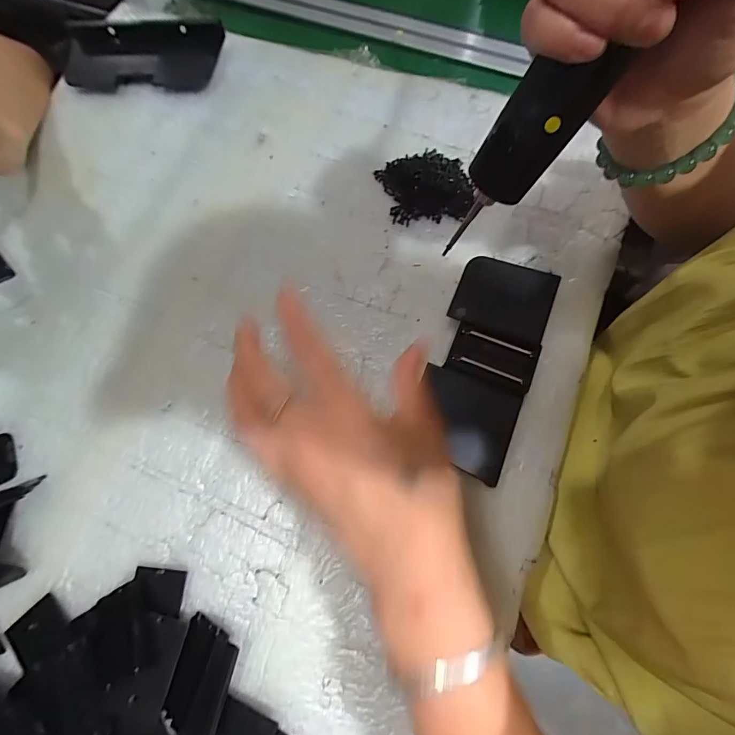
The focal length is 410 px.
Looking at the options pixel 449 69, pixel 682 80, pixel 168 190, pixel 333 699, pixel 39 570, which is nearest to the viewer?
pixel 682 80

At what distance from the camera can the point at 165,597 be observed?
0.875 feet

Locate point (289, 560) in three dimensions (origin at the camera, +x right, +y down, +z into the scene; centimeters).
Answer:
(-5.3, 13.2, 28.0)

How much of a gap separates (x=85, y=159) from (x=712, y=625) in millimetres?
560

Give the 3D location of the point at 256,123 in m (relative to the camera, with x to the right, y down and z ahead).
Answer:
(-0.107, -0.236, 0.393)

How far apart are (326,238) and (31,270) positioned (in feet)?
0.856

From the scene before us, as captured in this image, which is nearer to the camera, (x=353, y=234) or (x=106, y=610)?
(x=106, y=610)

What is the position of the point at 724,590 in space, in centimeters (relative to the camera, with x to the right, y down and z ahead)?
(13.8, 8.6, 16.0)

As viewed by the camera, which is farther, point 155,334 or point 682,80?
point 155,334

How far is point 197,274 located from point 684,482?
1.182ft

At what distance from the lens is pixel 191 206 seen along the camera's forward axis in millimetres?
375

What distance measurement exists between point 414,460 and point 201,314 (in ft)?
0.793

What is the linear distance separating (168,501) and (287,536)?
92 mm

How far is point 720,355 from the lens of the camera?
20.3cm

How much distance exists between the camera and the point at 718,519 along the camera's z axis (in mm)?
166

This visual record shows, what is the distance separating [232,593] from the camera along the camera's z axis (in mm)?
276

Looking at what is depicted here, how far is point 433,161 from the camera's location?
1.205 ft

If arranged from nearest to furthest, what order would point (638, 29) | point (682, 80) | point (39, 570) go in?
1. point (638, 29)
2. point (682, 80)
3. point (39, 570)

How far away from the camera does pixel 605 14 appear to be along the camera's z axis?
0.465ft

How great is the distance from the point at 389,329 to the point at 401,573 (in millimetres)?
197

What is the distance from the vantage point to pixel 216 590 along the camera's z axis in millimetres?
277

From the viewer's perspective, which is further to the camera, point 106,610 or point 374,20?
point 374,20

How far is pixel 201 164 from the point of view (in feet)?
1.273
